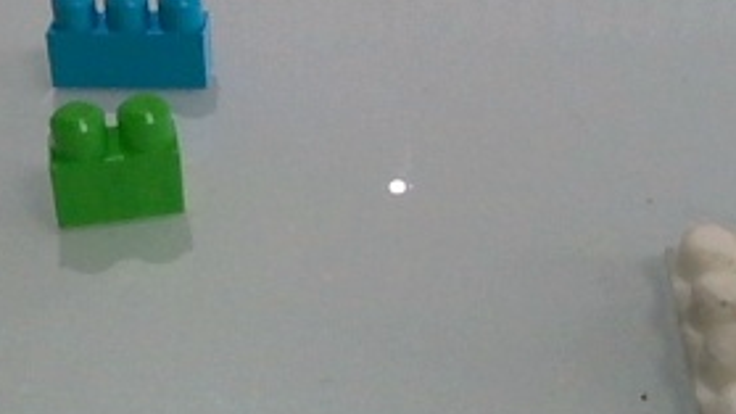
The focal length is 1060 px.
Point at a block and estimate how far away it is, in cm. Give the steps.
Position in the image: (122, 46)
Opposite edges: (48, 36), (209, 36)
Size in the image = 209 - 48 = 161 px
True size ~ 9.6 cm
Distance = focal length * true size / size in the image = 1060 * 9.6 / 161 = 63.2 cm
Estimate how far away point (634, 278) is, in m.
0.482
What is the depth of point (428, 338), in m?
0.455
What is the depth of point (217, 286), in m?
0.488
